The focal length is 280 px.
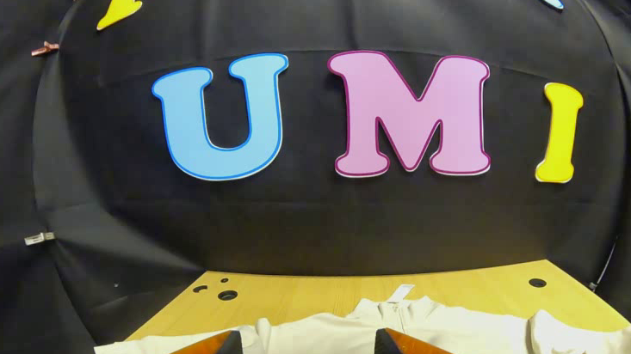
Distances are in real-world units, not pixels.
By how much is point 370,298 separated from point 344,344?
191 mm

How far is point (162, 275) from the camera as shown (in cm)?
73.4

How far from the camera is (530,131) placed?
1.764ft

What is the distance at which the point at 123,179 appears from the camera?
2.131 feet

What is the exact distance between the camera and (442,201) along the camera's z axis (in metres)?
0.613

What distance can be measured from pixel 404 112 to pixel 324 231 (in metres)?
0.368

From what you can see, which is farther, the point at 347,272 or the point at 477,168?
the point at 347,272

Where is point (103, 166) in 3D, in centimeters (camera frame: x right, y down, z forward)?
(-62.0, -6.1, 64.1)

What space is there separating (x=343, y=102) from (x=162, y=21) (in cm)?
55.1

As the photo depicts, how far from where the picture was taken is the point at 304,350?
1.346 feet

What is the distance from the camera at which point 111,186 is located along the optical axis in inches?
25.83

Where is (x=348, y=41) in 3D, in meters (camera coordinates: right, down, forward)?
(0.074, -0.344, 0.543)

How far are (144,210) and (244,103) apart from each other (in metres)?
0.448

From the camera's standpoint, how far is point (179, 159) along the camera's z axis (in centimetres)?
62.0

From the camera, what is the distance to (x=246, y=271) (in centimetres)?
74.1

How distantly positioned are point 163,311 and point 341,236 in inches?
19.99

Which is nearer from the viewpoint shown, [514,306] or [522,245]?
[514,306]

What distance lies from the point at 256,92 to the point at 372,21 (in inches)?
12.82

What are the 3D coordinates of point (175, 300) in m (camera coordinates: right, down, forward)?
(-0.377, 0.364, 0.596)

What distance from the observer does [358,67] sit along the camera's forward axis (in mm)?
547

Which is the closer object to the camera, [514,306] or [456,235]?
[514,306]
